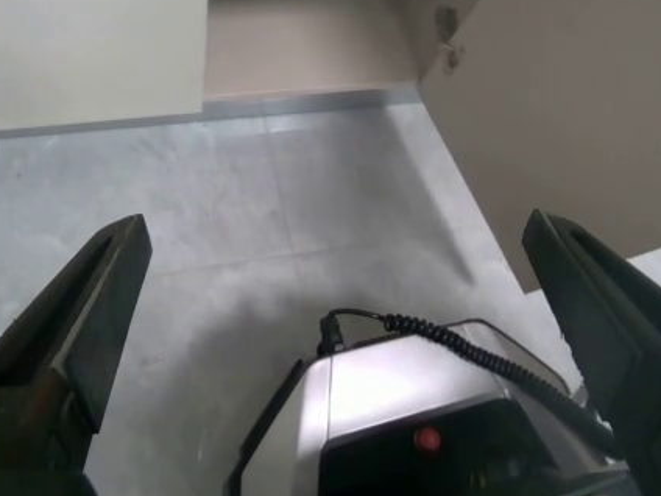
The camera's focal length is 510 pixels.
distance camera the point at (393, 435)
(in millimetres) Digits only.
576
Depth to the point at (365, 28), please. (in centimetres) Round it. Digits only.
89
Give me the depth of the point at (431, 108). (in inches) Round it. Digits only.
35
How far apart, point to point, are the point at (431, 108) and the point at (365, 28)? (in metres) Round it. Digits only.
0.18
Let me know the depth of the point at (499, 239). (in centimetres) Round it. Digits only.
83
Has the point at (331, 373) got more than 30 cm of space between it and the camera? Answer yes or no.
Yes
